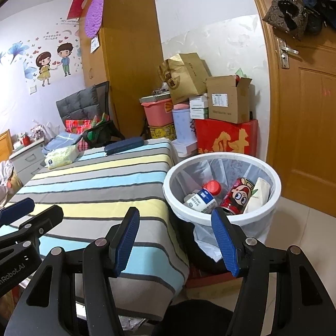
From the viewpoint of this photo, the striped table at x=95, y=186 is 0.360 meters away.
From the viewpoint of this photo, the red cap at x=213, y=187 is 0.301 meters away.
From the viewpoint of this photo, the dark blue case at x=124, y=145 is 0.541 meters away.
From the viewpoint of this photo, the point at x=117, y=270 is 0.061 meters away.
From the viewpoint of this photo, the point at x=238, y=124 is 0.808 meters away.
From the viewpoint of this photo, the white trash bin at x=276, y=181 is 0.256 meters away.
